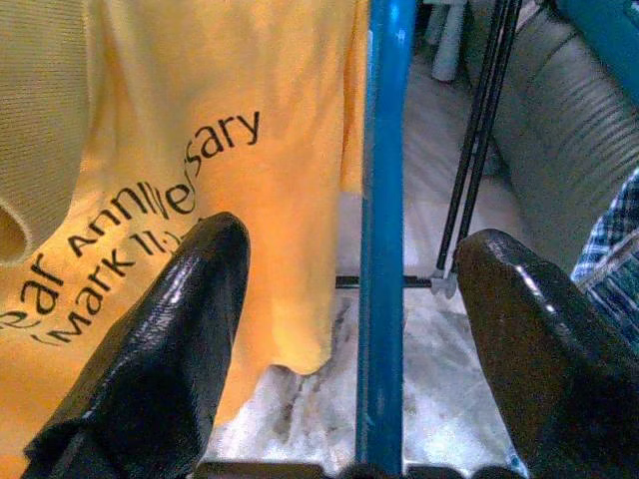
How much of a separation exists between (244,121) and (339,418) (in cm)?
62.5

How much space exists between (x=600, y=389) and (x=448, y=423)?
772 mm

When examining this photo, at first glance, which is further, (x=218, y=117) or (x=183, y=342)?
(x=218, y=117)

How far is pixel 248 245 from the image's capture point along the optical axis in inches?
3.83

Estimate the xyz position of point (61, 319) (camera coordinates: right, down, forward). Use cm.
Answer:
(-15.6, 5.2, 24.3)

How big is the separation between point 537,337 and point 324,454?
723 millimetres

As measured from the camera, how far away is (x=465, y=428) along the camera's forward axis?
727mm

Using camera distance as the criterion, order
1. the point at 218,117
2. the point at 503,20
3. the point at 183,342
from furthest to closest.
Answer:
the point at 503,20 > the point at 218,117 > the point at 183,342

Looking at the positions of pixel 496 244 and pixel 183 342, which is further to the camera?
pixel 496 244

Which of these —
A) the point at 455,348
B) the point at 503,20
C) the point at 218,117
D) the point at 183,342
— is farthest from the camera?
the point at 455,348

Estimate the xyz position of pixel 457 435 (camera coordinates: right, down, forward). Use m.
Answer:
(0.245, 0.359, 0.720)

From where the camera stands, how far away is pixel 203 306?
6.8cm

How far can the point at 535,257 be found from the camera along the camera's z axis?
81 millimetres

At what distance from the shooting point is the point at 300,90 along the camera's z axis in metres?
0.268

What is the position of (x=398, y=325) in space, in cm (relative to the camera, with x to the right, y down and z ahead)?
(1.6, 1.9, 8.3)

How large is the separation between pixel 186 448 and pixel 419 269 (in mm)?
874

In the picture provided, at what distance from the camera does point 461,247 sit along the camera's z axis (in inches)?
4.05

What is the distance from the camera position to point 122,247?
0.244 metres

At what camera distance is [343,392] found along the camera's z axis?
75.5 centimetres

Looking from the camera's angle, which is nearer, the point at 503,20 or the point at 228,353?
the point at 228,353

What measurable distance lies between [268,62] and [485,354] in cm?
21.4

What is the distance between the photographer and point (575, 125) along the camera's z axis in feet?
2.352
